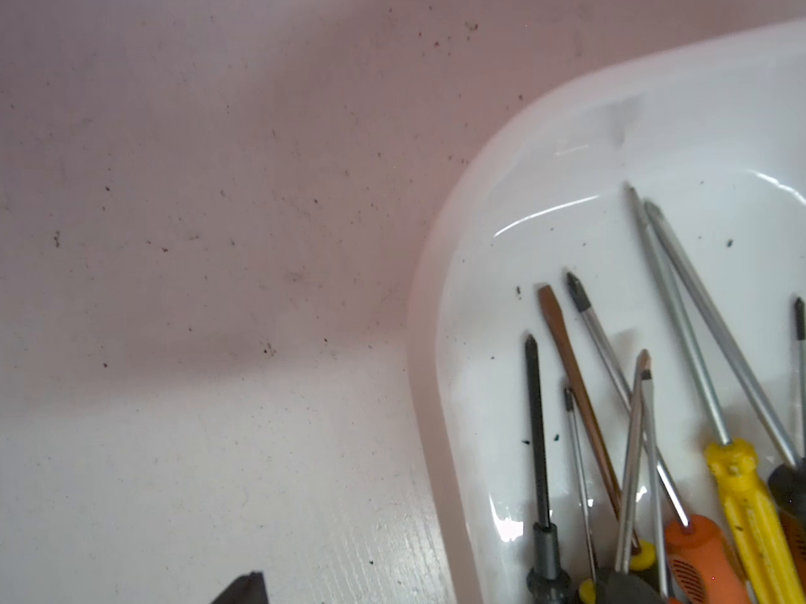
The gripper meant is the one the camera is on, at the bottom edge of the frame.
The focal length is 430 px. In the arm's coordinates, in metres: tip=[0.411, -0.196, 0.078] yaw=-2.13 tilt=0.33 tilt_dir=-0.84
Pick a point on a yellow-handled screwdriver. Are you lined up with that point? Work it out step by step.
Yellow-handled screwdriver: pixel (751, 511)
Going straight down, the gripper lands at: (416, 484)
Error right in the picture ~ 0.121 m
Error up in the picture ~ -0.009 m
Picture right, in the arm's axes = (cos(yaw), sin(yaw)) = (cos(-2.13), sin(-2.13)) = (-0.531, -0.848)
Picture up, in the arm's axes = (-sin(yaw), cos(yaw)) = (0.848, -0.531)
Move = error right * picture right + error up * picture up = 0.121 * (-0.531, -0.848) + (-0.009) * (0.848, -0.531) = (-0.072, -0.098) m
New position = tip + move = (0.411, -0.196) + (-0.072, -0.098) = (0.339, -0.294) m
Length of the move = sqrt((-0.072)**2 + (-0.098)**2) = 0.122 m
Lined up (within 0.02 m)? 0.122 >= 0.02, so no
